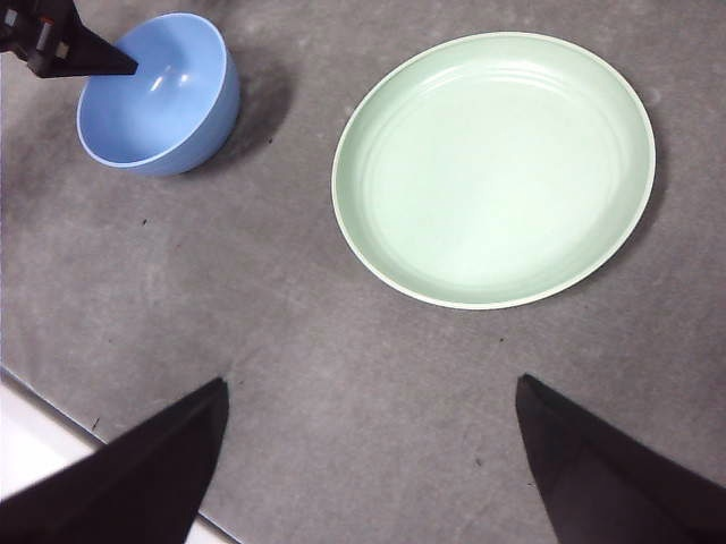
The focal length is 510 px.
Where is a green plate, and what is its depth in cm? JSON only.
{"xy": [494, 170], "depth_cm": 35.0}
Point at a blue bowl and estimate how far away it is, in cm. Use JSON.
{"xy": [160, 95], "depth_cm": 44.5}
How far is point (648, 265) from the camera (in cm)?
30.3
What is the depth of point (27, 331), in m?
0.409
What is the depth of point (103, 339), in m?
0.386
